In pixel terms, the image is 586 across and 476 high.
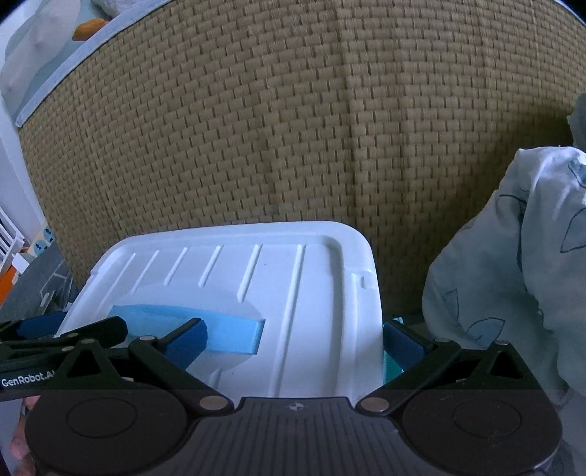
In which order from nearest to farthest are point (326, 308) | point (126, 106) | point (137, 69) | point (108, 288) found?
point (326, 308) → point (108, 288) → point (137, 69) → point (126, 106)

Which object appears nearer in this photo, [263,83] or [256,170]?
[263,83]

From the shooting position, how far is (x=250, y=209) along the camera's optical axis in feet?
1.00

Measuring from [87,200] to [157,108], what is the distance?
7.70 inches

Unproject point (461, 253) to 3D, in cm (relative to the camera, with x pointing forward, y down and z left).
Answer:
(18.6, -0.5, -13.2)

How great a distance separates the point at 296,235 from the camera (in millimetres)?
186

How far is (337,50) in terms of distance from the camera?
19.5 centimetres

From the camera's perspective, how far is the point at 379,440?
0.142 feet

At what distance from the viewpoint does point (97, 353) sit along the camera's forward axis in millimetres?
68

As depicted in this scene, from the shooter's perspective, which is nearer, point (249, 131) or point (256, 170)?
point (249, 131)

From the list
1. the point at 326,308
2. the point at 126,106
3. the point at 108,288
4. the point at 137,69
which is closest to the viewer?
the point at 326,308

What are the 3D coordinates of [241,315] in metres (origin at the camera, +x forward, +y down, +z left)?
(0.148, 0.031, 0.029)

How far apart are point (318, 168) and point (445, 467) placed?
26.9 centimetres

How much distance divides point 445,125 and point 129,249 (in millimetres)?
324

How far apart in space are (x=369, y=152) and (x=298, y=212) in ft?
0.33

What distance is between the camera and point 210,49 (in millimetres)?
201

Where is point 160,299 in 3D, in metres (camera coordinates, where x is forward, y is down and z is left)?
(0.165, 0.026, 0.088)

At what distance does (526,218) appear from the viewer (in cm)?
12.0

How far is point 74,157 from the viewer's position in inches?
10.87

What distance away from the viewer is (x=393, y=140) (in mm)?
236

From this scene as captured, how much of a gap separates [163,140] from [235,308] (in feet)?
0.75

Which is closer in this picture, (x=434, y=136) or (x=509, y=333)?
(x=509, y=333)

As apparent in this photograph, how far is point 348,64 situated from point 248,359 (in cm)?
25.2
